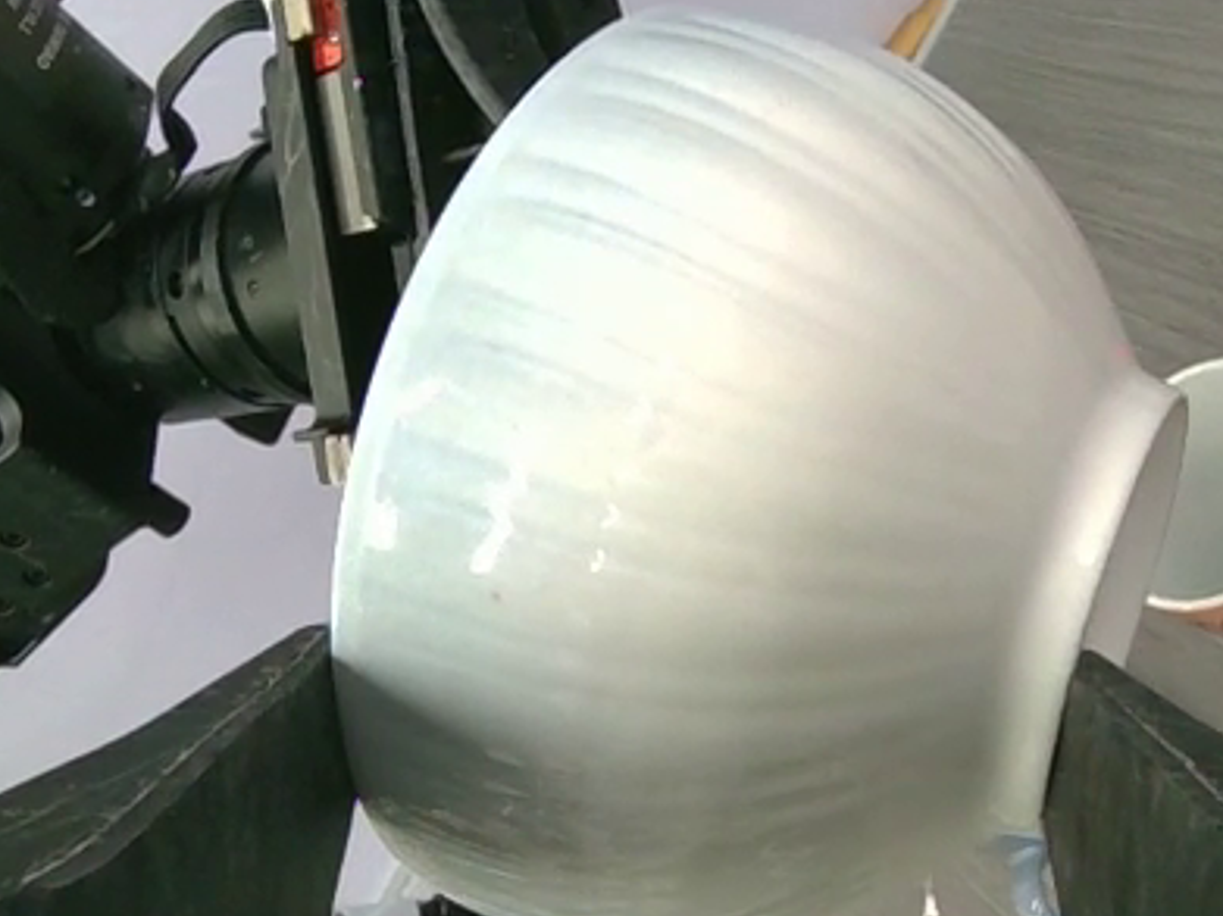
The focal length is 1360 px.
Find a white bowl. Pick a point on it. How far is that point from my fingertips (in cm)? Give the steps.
Where the fingertips would meet: pixel (695, 664), depth ~ 14.9 cm
White bowl: pixel (777, 429), depth ~ 12.2 cm
Ahead = object depth - fingertip depth = 12.2 - 14.9 = -2.7 cm
Right of the fingertips ~ 0.8 cm
Down from the fingertips ~ -2.4 cm
Distance = sqrt(ahead**2 + right**2 + down**2) = sqrt((-2.7)**2 + 0.8**2 + (-2.4)**2) = 3.7 cm
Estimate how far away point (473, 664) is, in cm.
12.5
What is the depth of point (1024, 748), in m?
0.14
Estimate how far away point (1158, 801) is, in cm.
10.7
